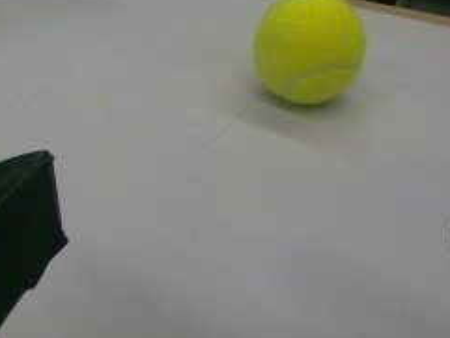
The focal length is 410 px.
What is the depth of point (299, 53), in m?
0.218
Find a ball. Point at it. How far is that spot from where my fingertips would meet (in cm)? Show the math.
Where the fingertips would meet: at (255, 176), depth ≈ 11.2 cm
Ball: at (310, 38), depth ≈ 21.5 cm
Ahead = object depth − fingertip depth = 21.5 − 11.2 = 10.3 cm
Right of the fingertips ≈ 3.8 cm
Down from the fingertips ≈ -6.7 cm
Straight-line distance = √(ahead² + right² + down²) = √(10.3² + 3.8² + (-6.7)²) = 12.9 cm
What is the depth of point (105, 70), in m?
0.286
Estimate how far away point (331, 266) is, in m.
0.163
